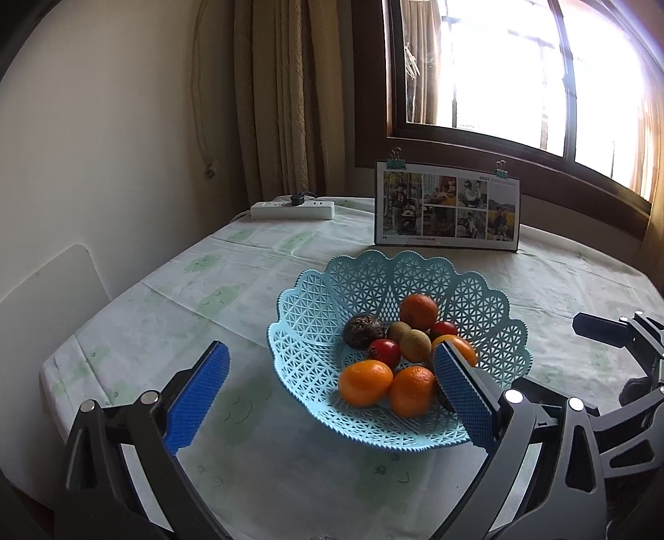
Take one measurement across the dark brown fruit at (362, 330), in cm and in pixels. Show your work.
True size ≈ 3.7 cm
Endpoints: (345, 342), (378, 319)
Size in pixels = √((378 - 345)² + (342 - 319)²) = 40 px
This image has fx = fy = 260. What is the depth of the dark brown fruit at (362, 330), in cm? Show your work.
Depth = focal length · true size / size in pixels = 260 · 3.7 / 40 = 24.1 cm
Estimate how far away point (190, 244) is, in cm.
73.8
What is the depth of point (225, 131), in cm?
72.9
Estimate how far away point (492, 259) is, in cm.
37.7
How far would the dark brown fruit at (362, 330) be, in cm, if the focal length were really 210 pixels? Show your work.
Depth = focal length · true size / size in pixels = 210 · 3.7 / 40 = 19.4 cm
